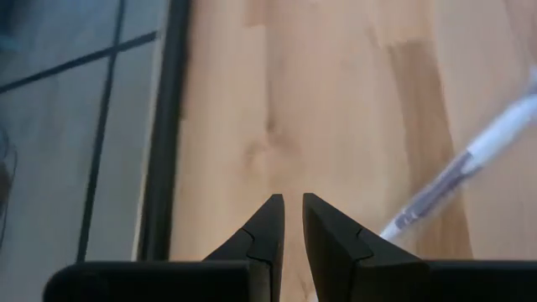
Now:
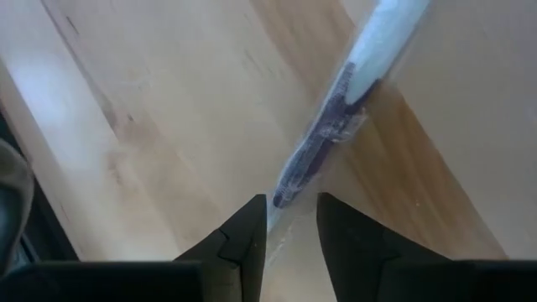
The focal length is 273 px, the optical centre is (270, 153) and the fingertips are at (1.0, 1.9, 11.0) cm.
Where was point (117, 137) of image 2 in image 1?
[268, 138]
